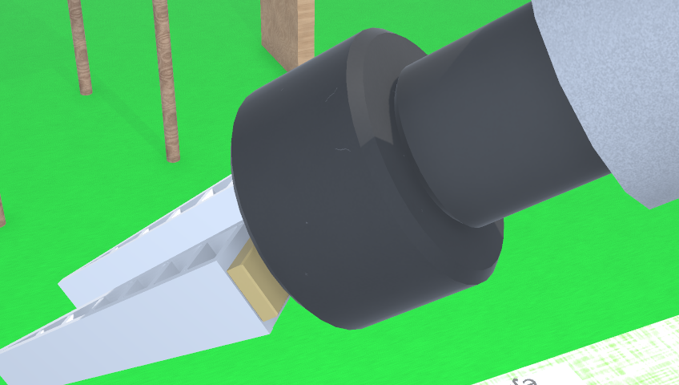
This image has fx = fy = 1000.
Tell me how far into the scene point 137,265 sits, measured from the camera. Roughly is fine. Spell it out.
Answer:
Thirty-eight centimetres
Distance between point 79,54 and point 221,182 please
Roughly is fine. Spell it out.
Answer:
One hundred ninety-eight centimetres
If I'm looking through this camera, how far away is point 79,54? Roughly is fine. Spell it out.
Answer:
Two hundred twenty-five centimetres
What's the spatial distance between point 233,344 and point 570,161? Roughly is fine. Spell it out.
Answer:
One hundred thirty-eight centimetres
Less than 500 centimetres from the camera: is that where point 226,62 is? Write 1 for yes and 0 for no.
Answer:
1
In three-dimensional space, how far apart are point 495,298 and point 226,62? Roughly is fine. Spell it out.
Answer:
One hundred six centimetres
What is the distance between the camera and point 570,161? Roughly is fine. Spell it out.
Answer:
Twenty-six centimetres
